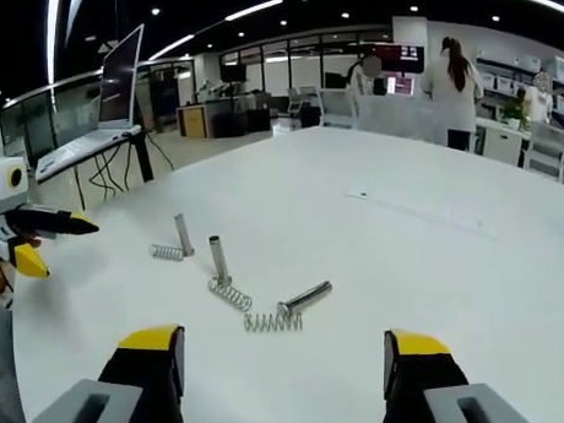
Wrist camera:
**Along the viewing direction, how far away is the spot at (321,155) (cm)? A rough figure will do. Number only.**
71

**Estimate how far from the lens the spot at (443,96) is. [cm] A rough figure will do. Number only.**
177

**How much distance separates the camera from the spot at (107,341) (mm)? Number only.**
193

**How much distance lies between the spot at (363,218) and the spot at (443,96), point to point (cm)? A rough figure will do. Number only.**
214

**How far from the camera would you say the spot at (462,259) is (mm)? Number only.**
278

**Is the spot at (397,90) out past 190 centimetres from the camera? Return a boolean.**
true

